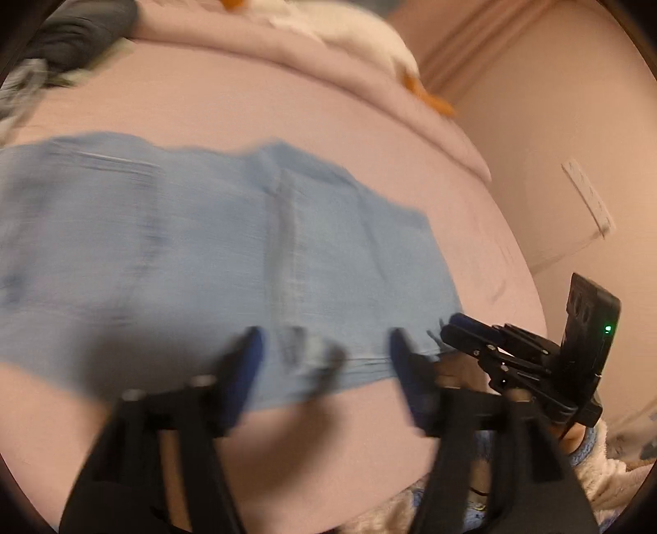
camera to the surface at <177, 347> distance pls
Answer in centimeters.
10.7

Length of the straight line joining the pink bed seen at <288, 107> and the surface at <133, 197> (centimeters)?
25.3

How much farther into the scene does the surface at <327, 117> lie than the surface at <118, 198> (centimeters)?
21.7

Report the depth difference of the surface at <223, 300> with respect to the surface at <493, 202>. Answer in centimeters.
-58.6

